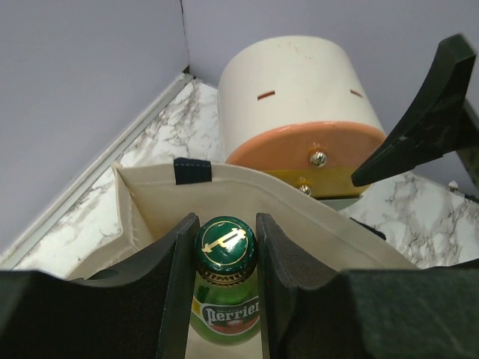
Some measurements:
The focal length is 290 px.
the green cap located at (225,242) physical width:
25 millimeters.
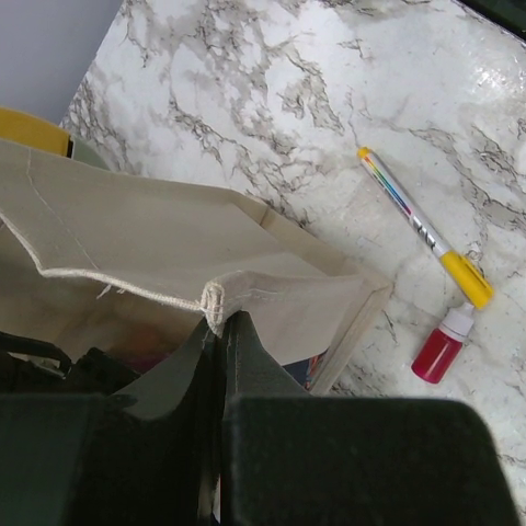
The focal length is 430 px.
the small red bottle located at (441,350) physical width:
20 millimeters.
